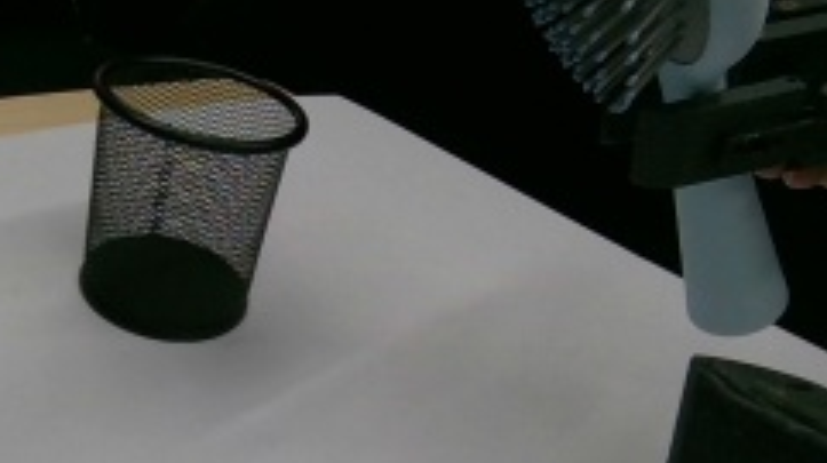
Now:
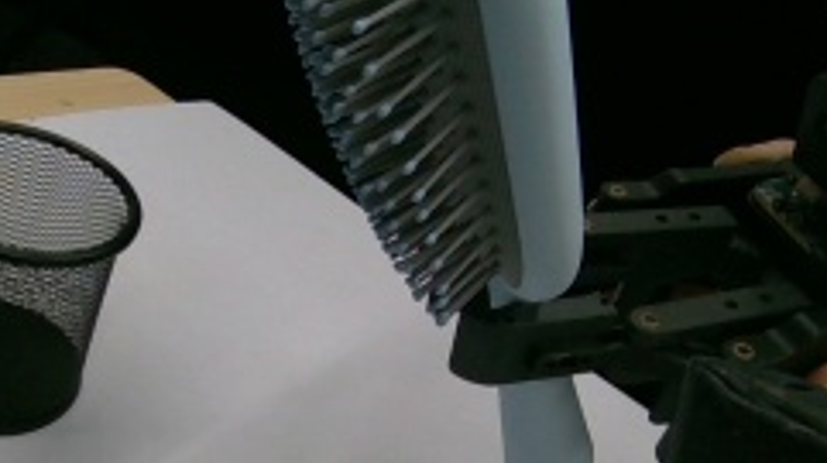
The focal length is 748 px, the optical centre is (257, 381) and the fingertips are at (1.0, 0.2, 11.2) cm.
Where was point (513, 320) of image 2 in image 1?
[694, 107]
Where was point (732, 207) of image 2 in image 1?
out of view
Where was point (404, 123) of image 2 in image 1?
out of view
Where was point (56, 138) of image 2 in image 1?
[231, 74]
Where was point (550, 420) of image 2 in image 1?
[738, 243]
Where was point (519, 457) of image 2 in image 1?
[702, 288]
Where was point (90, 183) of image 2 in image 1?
[258, 106]
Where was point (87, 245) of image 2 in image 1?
[262, 137]
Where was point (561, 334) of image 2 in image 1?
[747, 116]
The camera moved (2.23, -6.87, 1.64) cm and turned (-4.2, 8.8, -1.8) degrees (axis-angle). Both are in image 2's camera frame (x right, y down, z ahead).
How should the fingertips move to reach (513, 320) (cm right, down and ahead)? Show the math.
Same point in image 1: (694, 107)
Lens distortion: small
Corrected for the turn = (694, 107) rotated by (4.2, -8.8, 1.8) degrees = (570, 78)
Disparity in y = 78 - 320 = -242 px
Pixels from centre = 78 - 381 = -303 px
Depth = (focal length * move down - pixels from centre * move ahead) / disparity = (748 * (-6.87) - (-303) * 1.64) / (-242) = (-5138.76 - (-496.92)) / (-242) = -4641.84 / (-242) = 19.2 cm
Right of the camera = (x - centre x) * depth / focal length = (513 - 257) * 19.2 / 748 = 6.6 cm
Down from the camera = (y - centre y) * depth / focal length = (320 - 381) * 19.2 / 748 = -1.6 cm
Offset = (right, down, depth) - fingertips = (6.6, -1.6, 19.2) - (1.0, 0.2, 11.2) = (5.6, -1.8, 8.0) cm
Between the fingers? no
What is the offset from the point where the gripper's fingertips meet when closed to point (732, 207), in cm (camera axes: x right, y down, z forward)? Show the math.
Same point in image 1: out of view, so can't triangulate
Estimated depth ~ 22.9 cm
Right of the camera ~ 14.7 cm
Down from the camera ~ -5.4 cm
Offset = (right, down, depth) - fingertips = (14.7, -5.4, 22.9) - (1.0, 0.2, 11.2) = (13.7, -5.6, 11.7) cm
Between the fingers? no
